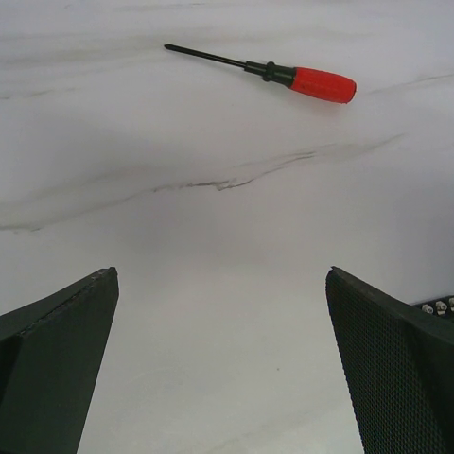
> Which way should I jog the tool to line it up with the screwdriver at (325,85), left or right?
right
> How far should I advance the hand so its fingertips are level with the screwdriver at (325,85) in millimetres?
about 214mm
